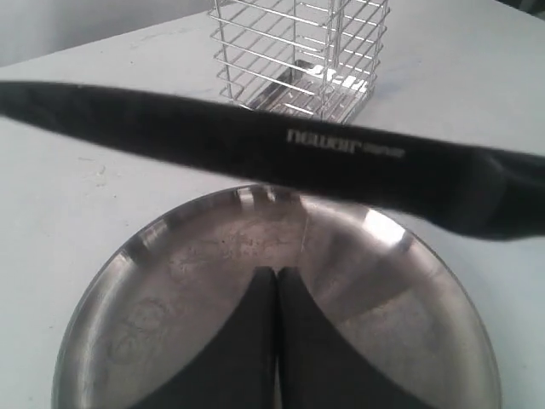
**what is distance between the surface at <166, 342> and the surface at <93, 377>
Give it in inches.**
1.8 in

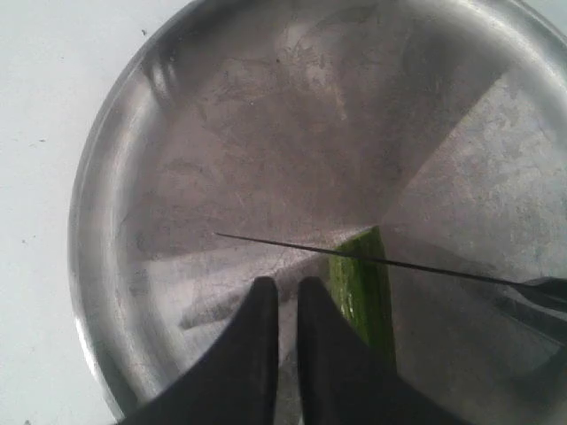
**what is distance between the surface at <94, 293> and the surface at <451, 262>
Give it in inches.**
6.2 in

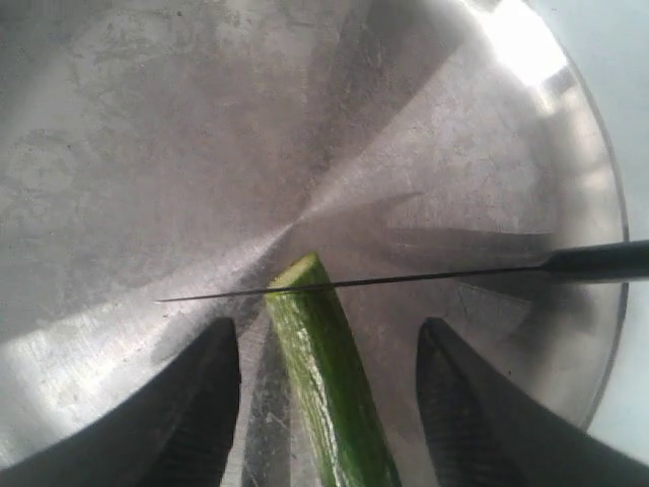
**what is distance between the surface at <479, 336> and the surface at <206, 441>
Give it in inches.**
4.7 in

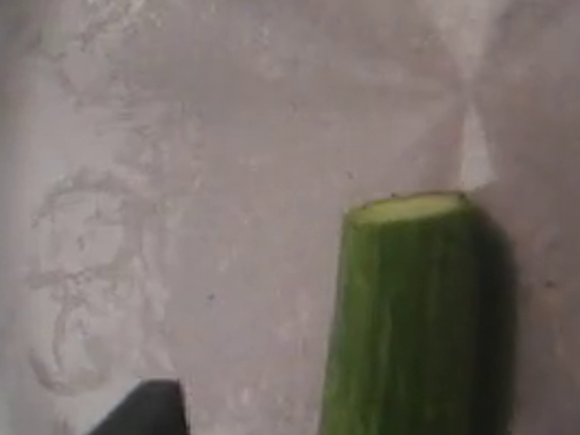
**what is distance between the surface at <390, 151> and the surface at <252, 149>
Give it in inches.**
1.2 in

